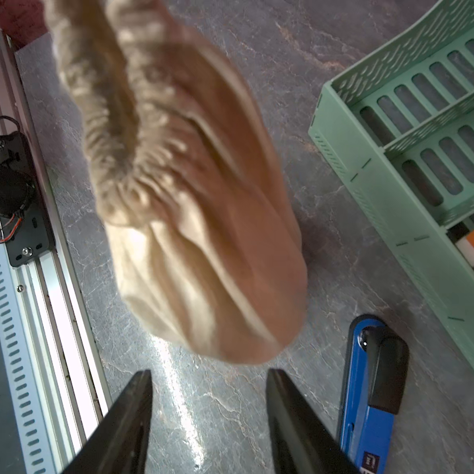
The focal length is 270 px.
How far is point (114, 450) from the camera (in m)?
0.06
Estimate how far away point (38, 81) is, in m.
0.45
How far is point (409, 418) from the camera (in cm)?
27.7
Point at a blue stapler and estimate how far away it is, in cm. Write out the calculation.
Position in the image: (378, 350)
Endpoints: (342, 393), (401, 399)
Span in pixels = √((401 - 342)² + (399 - 393)²) = 59 px
Real span ≈ 5.6 cm
Depth = focal length · real span / span in pixels = 270 · 5.6 / 59 = 25.6 cm
